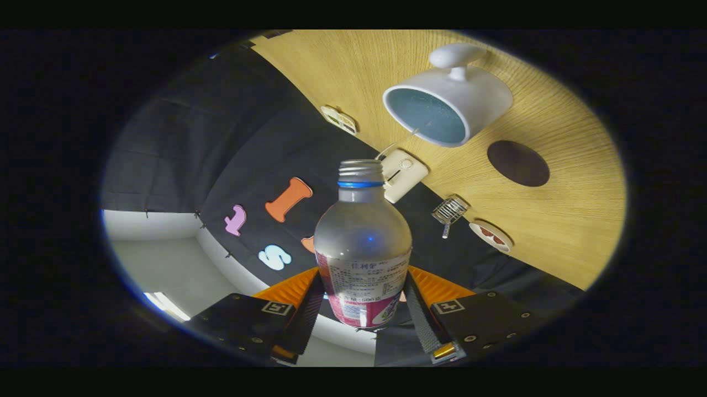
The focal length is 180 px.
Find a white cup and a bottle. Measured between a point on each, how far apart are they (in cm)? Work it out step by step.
White cup: pixel (448, 102), depth ≈ 7.2 cm
Bottle: pixel (362, 232), depth ≈ 9.6 cm
Difference across the image ≈ 9.1 cm
Depth difference = 9.6 - 7.2 = 2.4 cm
Straight-line distance = √(difference across the image² + depth difference²) = √(9.1² + 2.4²) = 9.4 cm
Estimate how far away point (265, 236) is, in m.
0.805
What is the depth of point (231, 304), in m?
0.064
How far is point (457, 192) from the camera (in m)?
0.412
